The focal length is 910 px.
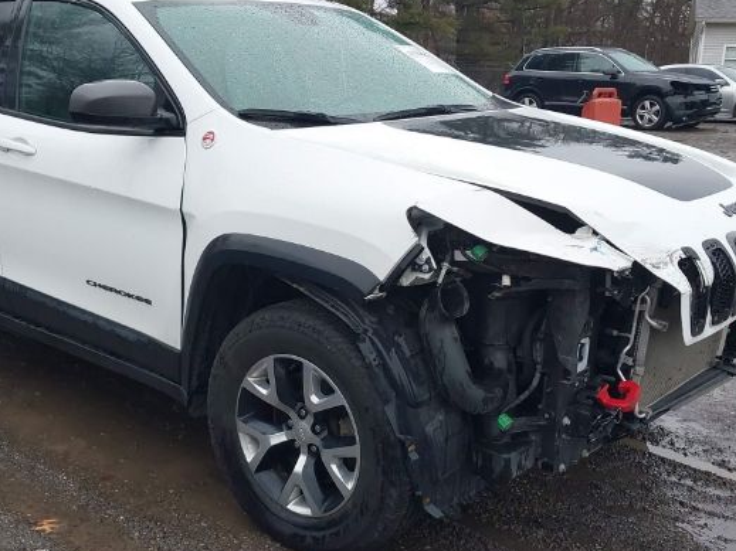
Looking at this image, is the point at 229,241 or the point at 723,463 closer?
the point at 229,241

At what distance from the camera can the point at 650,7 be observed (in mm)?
45037

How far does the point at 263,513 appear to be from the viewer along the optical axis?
10.7ft

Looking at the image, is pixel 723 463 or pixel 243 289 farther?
pixel 723 463

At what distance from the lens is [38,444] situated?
4.01 m

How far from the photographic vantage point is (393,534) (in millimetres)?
2982

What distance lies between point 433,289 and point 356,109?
1097 mm

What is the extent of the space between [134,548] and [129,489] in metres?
0.46

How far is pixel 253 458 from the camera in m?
3.25

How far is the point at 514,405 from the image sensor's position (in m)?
2.94

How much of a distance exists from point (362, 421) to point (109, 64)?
185 cm

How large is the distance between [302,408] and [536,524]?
1.09m

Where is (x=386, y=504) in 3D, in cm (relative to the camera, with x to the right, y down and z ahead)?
(6, 73, 292)

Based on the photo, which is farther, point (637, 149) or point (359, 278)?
point (637, 149)

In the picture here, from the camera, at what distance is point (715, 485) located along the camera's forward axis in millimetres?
3974

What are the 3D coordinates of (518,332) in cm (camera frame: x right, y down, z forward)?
(48, 18, 296)

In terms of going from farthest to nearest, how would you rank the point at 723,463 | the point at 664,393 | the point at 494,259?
1. the point at 723,463
2. the point at 664,393
3. the point at 494,259

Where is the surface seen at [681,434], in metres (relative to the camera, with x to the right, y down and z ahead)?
(1.50, 0.76, 4.51)

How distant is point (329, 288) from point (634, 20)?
45400mm

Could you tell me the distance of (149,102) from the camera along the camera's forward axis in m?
3.28

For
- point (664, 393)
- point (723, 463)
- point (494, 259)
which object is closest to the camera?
point (494, 259)

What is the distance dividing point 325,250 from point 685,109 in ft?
63.5

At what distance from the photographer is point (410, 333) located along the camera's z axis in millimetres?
2885
